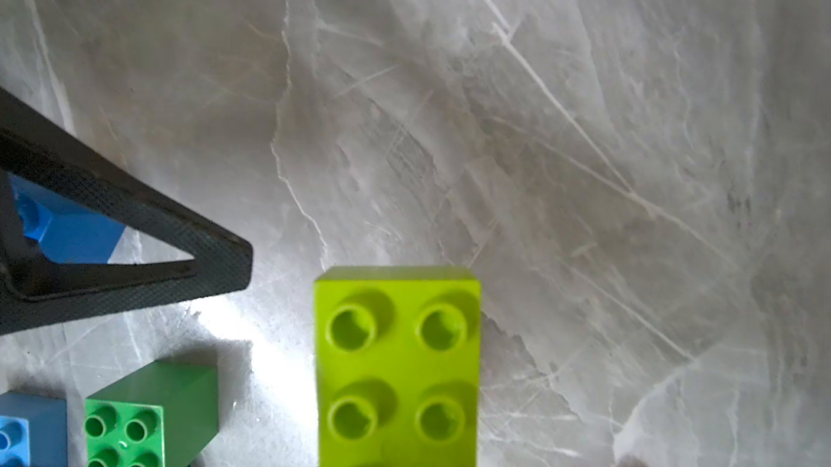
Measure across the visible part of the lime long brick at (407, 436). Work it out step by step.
Actual size ≈ 3.0 cm
Edge pixels: (319, 436), (475, 436)
Size in the image = 475 - 319 = 156 px
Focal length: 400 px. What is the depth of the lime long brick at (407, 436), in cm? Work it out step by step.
Distance = focal length * actual size / size in the image = 400 * 3.0 / 156 = 7.7 cm
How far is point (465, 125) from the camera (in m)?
0.165
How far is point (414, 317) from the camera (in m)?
0.074
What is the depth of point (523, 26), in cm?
15.8
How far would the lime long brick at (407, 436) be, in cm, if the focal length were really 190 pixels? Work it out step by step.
Distance = focal length * actual size / size in the image = 190 * 3.0 / 156 = 3.7 cm
